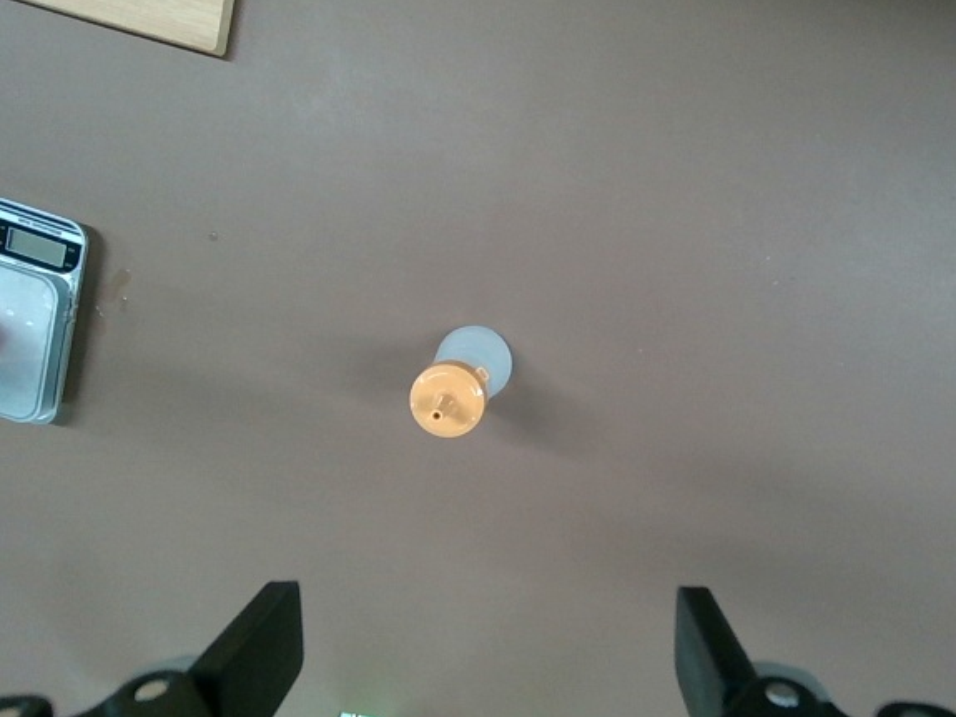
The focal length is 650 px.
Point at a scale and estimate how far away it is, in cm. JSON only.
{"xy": [42, 245], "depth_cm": 59.1}
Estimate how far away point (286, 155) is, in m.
0.583
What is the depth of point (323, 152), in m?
0.581
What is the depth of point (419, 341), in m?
0.608
